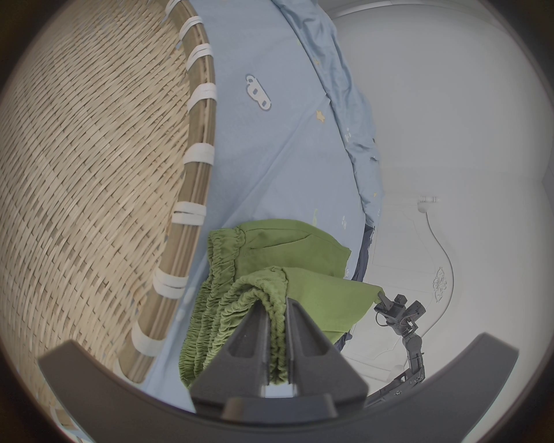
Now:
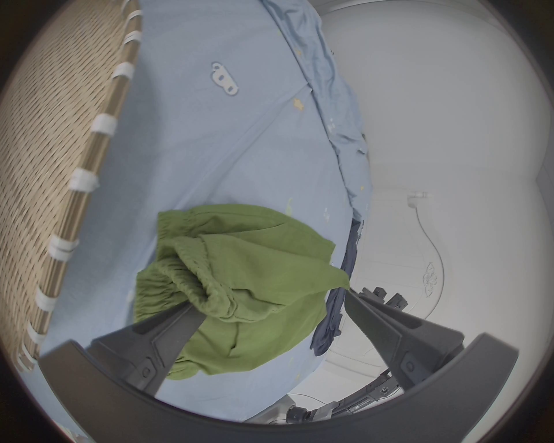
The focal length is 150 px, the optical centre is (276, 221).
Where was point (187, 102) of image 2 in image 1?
[229, 118]
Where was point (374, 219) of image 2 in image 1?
[385, 223]
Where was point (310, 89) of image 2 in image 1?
[328, 100]
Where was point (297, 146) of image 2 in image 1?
[321, 159]
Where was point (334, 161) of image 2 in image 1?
[350, 170]
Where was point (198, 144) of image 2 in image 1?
[242, 161]
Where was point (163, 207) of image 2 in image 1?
[212, 225]
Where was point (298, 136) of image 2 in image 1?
[321, 149]
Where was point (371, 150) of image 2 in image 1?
[380, 154]
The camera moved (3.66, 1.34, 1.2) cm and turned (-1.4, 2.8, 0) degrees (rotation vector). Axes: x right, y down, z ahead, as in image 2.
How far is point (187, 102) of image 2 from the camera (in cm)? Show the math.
Match in image 1: (229, 118)
Lens distortion: too large to triangulate
Estimated depth ~ 11.5 cm
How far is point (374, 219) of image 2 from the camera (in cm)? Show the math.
Match in image 1: (385, 223)
Lens distortion: too large to triangulate
Estimated depth ~ 109.5 cm
